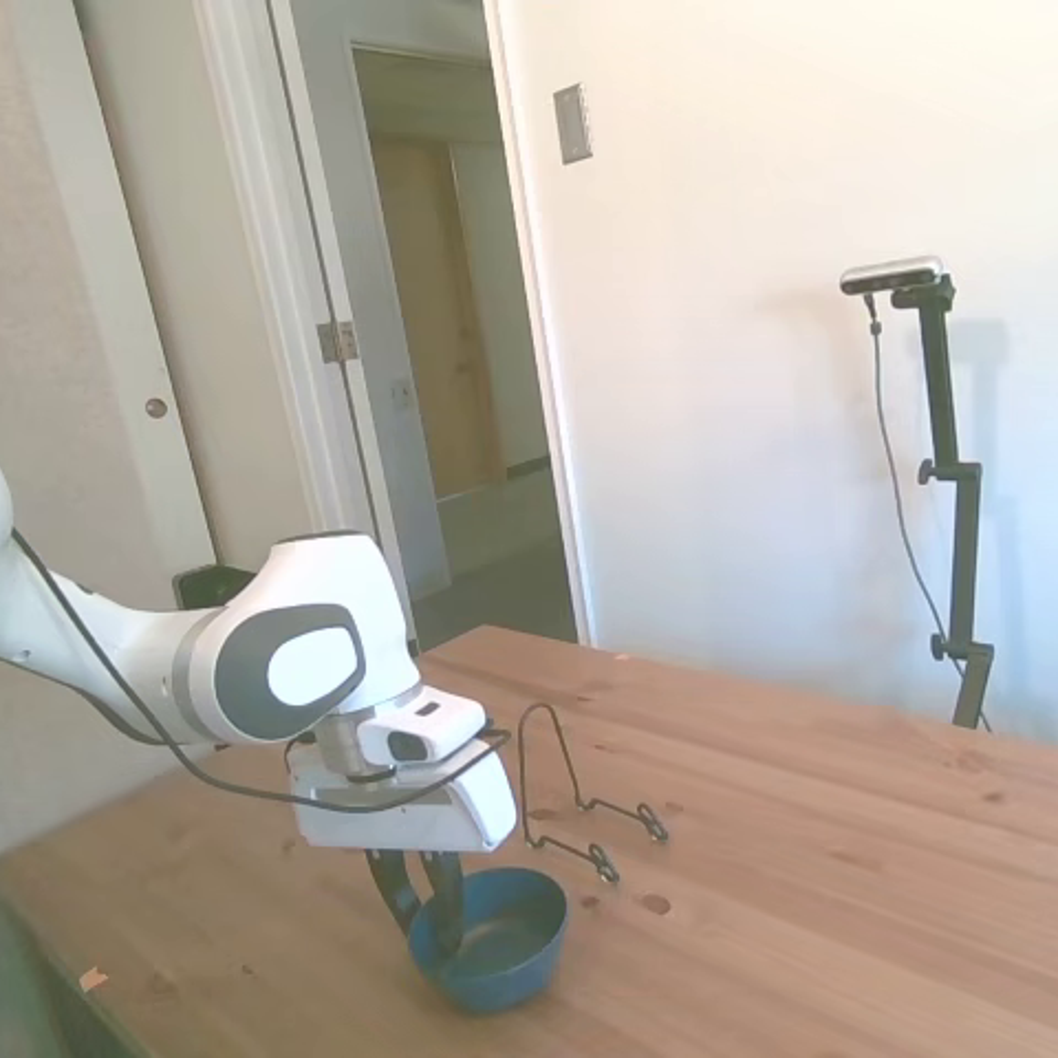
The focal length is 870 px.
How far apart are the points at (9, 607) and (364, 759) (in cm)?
24.7
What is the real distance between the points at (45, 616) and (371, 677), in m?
0.210
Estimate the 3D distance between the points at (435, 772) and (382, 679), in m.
0.078
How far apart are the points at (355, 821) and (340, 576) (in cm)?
20.8
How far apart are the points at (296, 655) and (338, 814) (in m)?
0.195
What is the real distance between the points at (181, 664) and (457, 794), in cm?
20.8
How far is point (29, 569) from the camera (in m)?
0.548
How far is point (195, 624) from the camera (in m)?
0.582
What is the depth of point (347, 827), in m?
0.697
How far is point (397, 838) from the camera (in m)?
0.674
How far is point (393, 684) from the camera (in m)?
0.650
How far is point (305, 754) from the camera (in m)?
0.719
